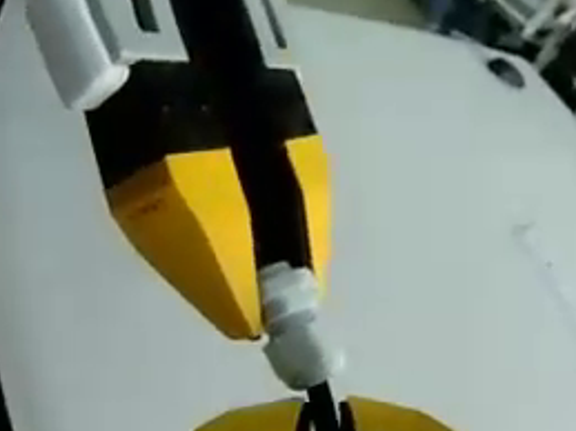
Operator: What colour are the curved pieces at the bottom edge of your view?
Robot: Yellow
Operator: The gland at 299,318 — how wide is it in reality? Give it in cm.
Robot: approx. 1.5cm
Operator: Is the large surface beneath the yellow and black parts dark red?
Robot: No, it's white or pale grey.
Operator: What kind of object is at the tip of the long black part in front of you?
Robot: A small white fitting that looks like a cable gland is at the tip of the black part.
